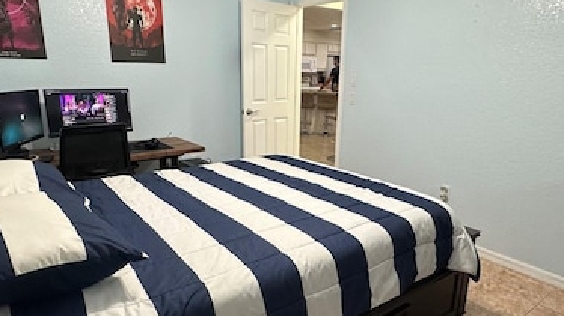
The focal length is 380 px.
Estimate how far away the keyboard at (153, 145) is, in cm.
341.8
